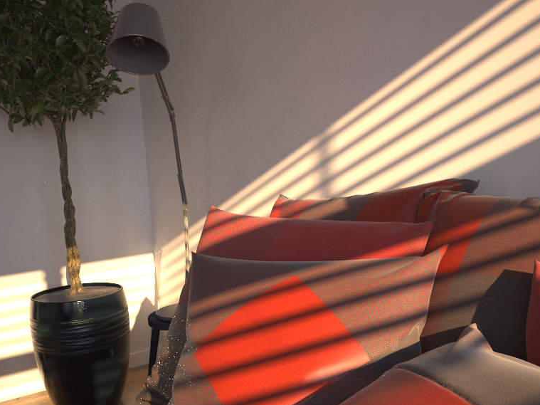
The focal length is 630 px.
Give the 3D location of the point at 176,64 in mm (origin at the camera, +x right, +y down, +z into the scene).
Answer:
(-446, -659, 3066)

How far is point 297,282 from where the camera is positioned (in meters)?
1.34

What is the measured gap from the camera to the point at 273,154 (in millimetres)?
2487

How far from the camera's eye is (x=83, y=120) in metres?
3.27

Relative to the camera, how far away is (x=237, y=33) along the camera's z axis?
2.61m

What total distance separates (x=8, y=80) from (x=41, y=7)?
354 millimetres

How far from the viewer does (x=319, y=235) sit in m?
1.55

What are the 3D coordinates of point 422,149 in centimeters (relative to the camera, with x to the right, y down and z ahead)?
(45, -15, 187)

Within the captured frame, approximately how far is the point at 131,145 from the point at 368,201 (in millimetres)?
1989

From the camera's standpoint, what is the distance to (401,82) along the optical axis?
191 centimetres

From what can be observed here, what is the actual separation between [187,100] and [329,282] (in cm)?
189

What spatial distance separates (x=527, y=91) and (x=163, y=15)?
6.68 feet

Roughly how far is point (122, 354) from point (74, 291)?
0.36m

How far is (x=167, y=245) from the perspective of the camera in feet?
11.0

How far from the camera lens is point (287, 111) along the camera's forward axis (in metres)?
2.38

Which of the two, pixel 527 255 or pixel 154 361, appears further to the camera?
pixel 154 361

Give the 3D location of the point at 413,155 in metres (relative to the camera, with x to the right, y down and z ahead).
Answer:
(0.43, -0.14, 1.90)

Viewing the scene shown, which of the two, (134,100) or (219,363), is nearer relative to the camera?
(219,363)

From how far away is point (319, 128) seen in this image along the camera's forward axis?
2242mm

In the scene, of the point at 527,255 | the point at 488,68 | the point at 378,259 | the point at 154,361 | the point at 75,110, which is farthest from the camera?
the point at 75,110

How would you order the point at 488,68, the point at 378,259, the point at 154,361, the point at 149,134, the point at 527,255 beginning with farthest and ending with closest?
the point at 149,134 > the point at 154,361 > the point at 488,68 > the point at 378,259 > the point at 527,255

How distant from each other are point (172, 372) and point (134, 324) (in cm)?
195
